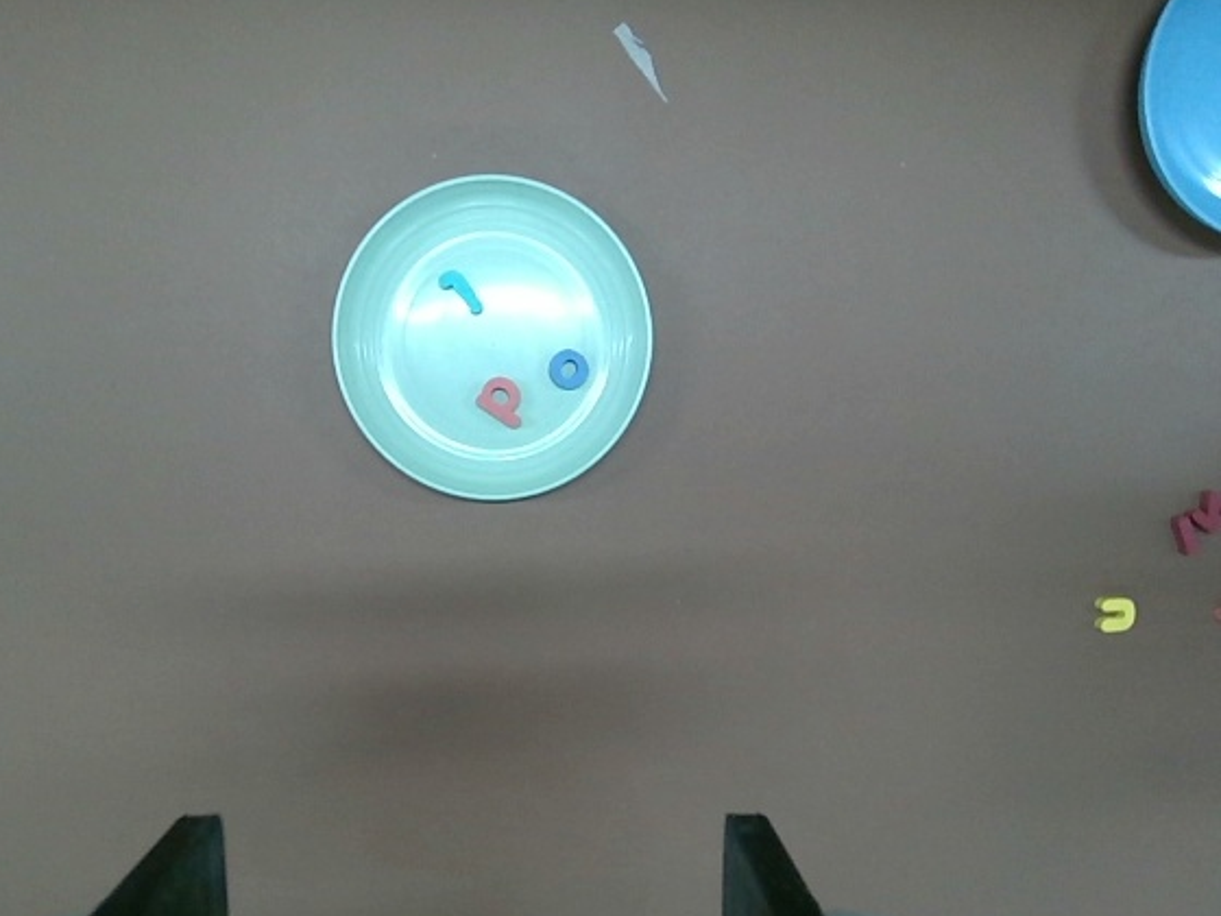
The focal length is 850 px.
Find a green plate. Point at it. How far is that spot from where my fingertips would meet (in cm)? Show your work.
Where the fingertips would meet: pixel (477, 833), depth ≈ 16.4 cm
Green plate: pixel (491, 308), depth ≈ 53.9 cm
Ahead = object depth - fingertip depth = 53.9 - 16.4 = 37.5 cm
Right of the fingertips ≈ -1.4 cm
Down from the fingertips ≈ -19.3 cm
Total distance = sqrt(ahead^2 + right^2 + down^2) = sqrt(37.5^2 + (-1.4)^2 + (-19.3)^2) = 42.2 cm
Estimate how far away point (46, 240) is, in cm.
52.5
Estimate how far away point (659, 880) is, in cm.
60.0
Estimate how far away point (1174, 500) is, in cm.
58.1
